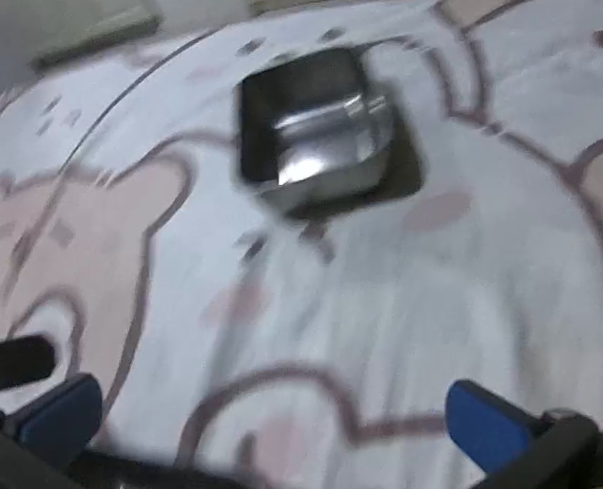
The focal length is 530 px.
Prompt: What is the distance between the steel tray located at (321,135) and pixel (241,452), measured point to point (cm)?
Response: Around 24.9 centimeters

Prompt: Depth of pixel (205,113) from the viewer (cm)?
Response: Around 48.5 centimeters

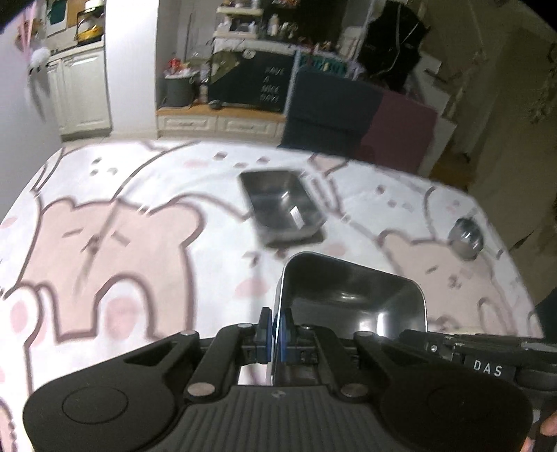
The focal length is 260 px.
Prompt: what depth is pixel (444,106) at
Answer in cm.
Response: Around 168.1 centimeters

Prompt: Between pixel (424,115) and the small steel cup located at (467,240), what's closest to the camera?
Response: The small steel cup located at (467,240)

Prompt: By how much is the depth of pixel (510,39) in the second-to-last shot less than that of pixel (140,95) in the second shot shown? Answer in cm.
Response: 113.1 centimeters

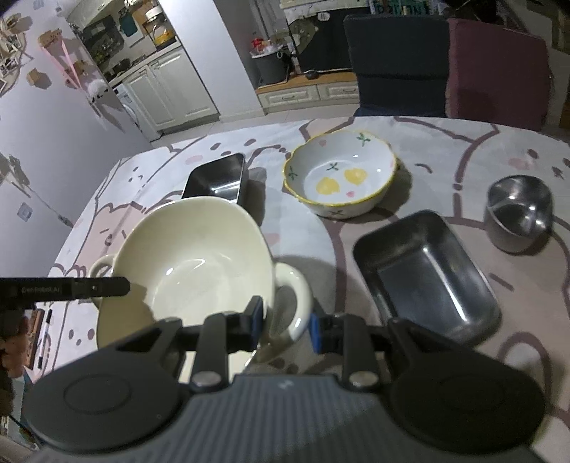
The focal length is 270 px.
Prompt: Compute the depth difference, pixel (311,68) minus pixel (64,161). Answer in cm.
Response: Around 96.3 centimeters

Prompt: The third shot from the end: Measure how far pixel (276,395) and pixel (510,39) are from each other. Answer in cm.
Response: Around 35.2 centimeters

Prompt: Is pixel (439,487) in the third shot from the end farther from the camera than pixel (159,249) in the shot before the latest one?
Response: No

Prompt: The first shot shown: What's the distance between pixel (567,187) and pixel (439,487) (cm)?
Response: Around 20.5 centimeters

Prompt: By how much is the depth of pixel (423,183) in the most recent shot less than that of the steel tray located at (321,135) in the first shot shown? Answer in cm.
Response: 10.0 centimeters

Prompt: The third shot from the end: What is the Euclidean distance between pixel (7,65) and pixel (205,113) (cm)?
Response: Around 88.2 centimeters

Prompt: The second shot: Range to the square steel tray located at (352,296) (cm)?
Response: Around 19.7 centimeters

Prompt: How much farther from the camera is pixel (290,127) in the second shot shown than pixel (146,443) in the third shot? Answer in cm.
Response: 107.9 centimeters

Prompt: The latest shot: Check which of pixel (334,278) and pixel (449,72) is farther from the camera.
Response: Pixel (449,72)

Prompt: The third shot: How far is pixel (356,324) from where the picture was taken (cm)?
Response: Around 8.7 centimeters

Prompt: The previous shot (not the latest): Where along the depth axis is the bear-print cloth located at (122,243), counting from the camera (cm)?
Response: Around 32.9 centimeters

